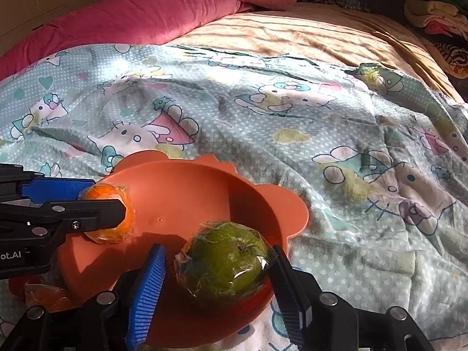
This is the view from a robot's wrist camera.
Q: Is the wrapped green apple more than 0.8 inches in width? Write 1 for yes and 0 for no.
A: 1
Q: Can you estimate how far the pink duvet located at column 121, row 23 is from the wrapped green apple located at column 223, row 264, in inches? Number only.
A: 22.2
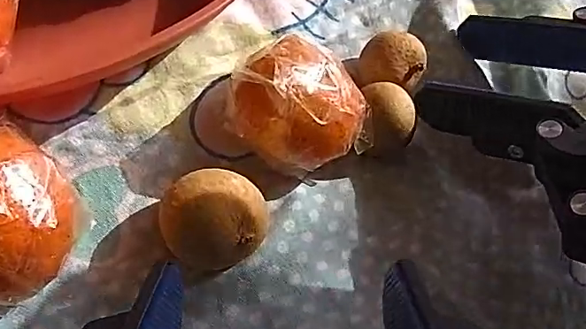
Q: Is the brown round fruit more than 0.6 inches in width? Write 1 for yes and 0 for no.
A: 1
